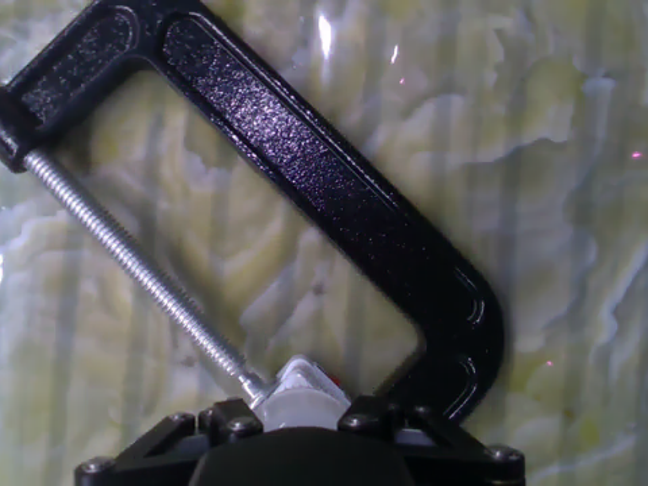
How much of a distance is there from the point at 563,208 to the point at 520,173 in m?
0.03

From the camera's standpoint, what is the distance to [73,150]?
33.8 cm

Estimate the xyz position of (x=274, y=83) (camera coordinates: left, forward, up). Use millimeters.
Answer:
(26, 326, 86)

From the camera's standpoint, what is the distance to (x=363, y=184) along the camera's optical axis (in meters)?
0.33

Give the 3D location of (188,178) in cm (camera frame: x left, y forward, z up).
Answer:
(7.6, 33.8, 3.6)

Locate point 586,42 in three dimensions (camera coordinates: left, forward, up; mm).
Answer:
(-144, 339, 110)

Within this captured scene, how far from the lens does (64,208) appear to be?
1.106 feet

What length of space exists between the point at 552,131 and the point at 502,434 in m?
0.17

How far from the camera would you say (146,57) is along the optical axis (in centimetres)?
32.4

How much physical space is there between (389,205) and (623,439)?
7.03 inches

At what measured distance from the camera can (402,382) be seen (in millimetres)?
323

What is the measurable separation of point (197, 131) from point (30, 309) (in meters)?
0.14

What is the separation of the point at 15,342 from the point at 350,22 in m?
0.26

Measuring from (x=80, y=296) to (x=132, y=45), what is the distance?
0.458ft

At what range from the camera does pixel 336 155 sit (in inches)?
12.83

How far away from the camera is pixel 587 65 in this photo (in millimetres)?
339

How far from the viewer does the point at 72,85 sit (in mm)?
322

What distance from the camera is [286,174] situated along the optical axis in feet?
1.07
